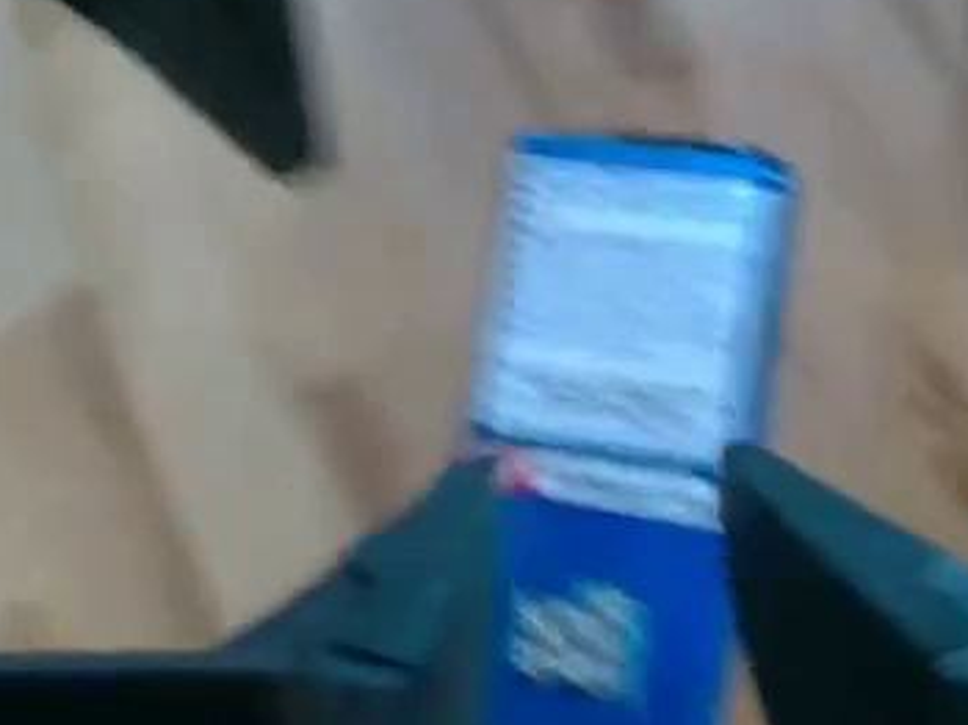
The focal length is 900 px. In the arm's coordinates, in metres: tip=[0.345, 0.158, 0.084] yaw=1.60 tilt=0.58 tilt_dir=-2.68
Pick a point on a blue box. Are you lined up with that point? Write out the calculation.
Blue box: at (631, 366)
Going straight down, the gripper lands at: (640, 478)
Error right in the picture: about -0.002 m
Error up in the picture: about 0.016 m
Picture right, in the arm's axes = (cos(yaw), sin(yaw)) = (cos(1.60), sin(1.60)) = (-0.029, 1.000)
Picture up, in the arm's axes = (-sin(yaw), cos(yaw)) = (-1.000, -0.029)
Move = error right * picture right + error up * picture up = -0.002 * (-0.029, 1.000) + 0.016 * (-1.000, -0.029) = (-0.016, -0.002) m
Target = tip + move = (0.345, 0.158) + (-0.016, -0.002) = (0.329, 0.156) m
Length of the move = sqrt((-0.016)^2 + (-0.002)^2) = 0.016 m
Lined up (within 0.02 m)? 0.016 < 0.02, so yes
